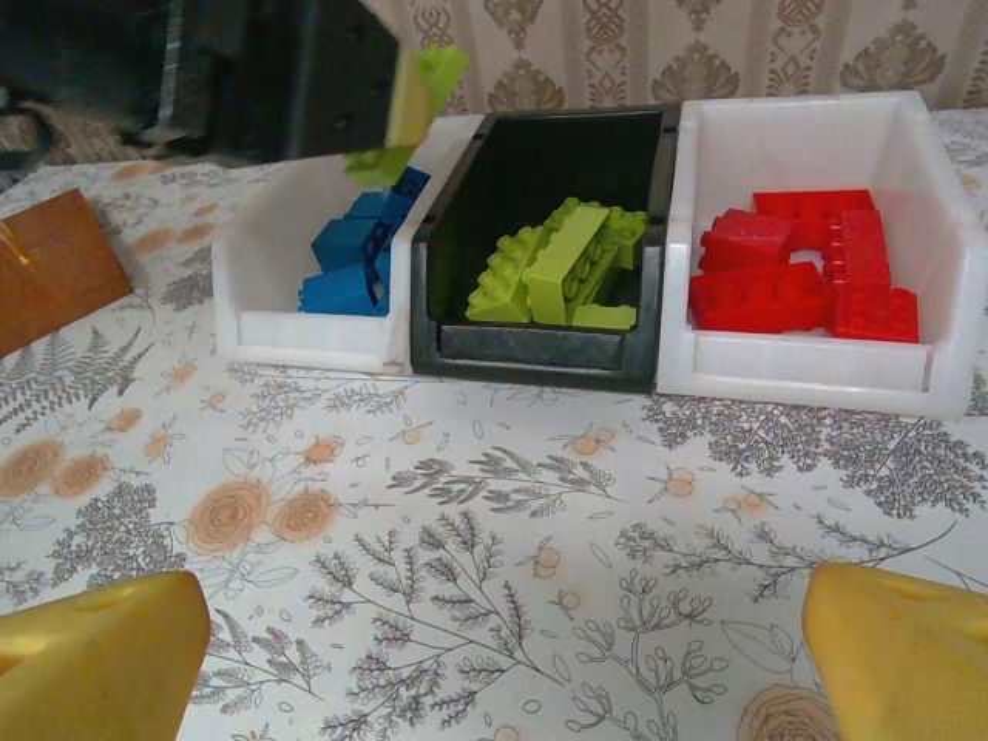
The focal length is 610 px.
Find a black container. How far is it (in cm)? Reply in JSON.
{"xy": [527, 161], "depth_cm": 39.1}
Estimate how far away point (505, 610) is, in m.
0.241
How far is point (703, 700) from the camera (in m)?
0.207
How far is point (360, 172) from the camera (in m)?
0.244
